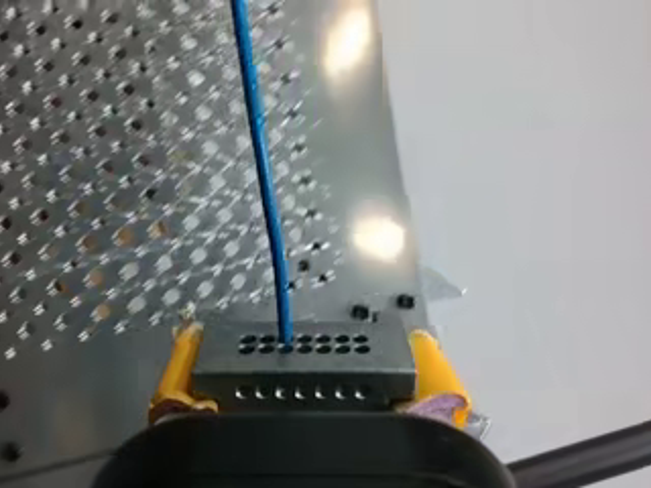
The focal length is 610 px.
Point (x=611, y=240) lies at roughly 44.2 cm from the camera.
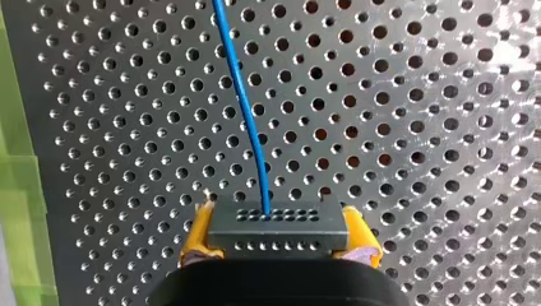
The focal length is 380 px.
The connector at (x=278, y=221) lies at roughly 10.7 cm from the camera.
